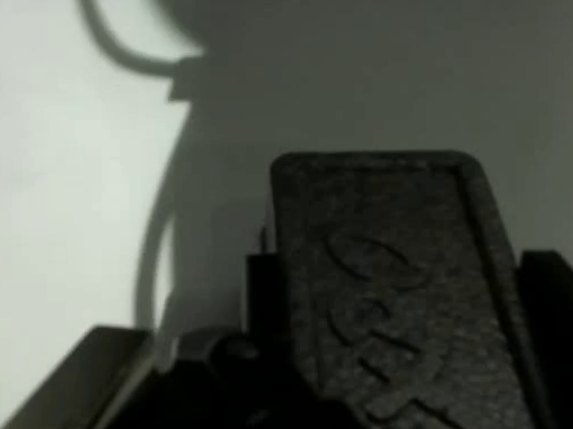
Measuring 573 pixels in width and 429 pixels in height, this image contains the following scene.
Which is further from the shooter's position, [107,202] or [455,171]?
[107,202]

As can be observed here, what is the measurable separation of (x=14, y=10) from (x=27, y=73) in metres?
0.065

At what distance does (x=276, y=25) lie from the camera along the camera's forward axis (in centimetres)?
34.4

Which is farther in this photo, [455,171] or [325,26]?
[325,26]

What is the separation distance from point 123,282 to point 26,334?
31mm

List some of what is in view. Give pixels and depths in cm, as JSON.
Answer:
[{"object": "dark block", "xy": [393, 220], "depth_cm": 17.1}]

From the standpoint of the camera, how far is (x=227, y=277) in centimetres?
23.5

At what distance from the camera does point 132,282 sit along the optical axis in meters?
0.238

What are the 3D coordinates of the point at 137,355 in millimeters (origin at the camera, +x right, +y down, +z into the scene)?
(-21, 20, 117)

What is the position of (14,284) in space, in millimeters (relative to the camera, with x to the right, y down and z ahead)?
(-81, 21, 243)

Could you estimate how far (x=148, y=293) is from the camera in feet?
0.769

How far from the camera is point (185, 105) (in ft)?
1.001

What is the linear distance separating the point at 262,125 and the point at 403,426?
0.555 feet

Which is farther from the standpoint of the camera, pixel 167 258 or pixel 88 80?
pixel 88 80

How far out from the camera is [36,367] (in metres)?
0.218

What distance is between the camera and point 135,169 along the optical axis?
279mm

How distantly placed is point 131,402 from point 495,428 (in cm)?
6.3

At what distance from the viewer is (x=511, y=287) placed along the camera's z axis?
0.511ft
